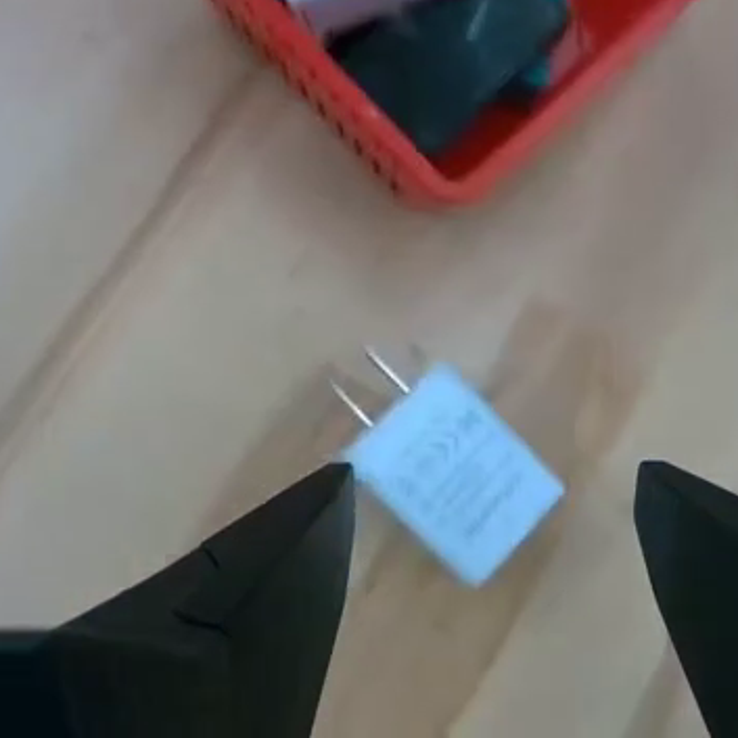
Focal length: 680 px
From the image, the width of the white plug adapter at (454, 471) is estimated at 49 mm.
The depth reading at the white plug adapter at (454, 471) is 171 mm.
